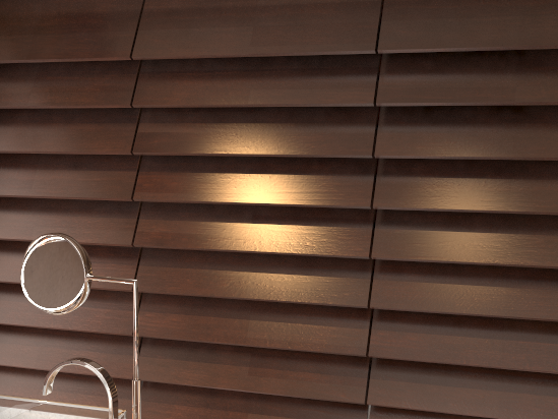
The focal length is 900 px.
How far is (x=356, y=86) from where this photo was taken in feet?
11.2

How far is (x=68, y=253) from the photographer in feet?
6.51

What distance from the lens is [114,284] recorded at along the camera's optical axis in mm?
3733

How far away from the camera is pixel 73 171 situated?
3.80m

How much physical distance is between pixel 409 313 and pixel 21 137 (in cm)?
178

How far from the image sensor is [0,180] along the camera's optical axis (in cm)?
387

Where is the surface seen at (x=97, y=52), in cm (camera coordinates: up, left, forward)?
(64, 74, 367)

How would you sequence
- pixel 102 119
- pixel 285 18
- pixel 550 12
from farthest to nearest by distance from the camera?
pixel 102 119, pixel 285 18, pixel 550 12

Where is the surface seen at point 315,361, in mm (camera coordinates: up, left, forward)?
(-606, -145, 3585)

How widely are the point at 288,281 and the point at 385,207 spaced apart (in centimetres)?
49

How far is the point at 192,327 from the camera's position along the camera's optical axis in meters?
3.67

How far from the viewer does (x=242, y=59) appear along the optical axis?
142 inches

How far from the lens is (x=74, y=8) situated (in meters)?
3.80

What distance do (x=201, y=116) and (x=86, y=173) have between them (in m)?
0.56

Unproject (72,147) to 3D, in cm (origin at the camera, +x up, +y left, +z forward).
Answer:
(26, 86, 373)

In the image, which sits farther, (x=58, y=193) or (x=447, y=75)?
(x=58, y=193)

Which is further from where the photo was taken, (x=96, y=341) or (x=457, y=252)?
(x=96, y=341)

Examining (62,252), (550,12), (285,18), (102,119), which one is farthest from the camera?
(102,119)

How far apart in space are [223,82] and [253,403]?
4.26 feet

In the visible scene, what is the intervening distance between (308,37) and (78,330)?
1544 millimetres

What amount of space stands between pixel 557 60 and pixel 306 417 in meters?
1.63

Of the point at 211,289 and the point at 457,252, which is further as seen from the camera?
the point at 211,289

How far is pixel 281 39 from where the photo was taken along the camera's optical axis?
11.4 ft
